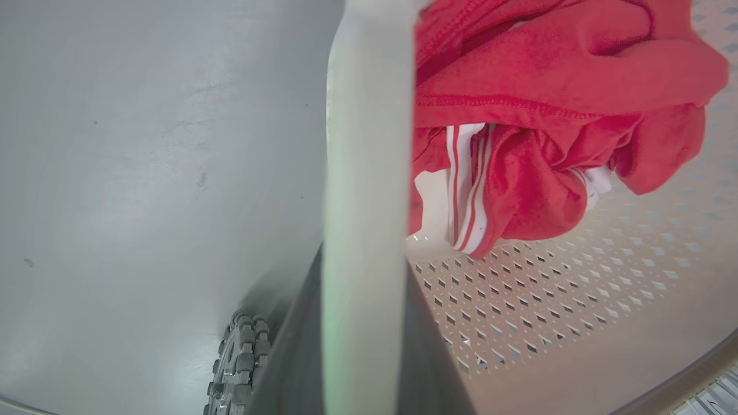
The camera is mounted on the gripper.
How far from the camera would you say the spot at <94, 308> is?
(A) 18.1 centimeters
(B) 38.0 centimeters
B
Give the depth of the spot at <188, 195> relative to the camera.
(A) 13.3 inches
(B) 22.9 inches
A
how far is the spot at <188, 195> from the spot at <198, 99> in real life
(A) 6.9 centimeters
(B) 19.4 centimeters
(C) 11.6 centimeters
C
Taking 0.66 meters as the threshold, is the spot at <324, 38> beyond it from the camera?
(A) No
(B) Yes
A
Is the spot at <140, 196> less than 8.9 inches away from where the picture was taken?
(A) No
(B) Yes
A
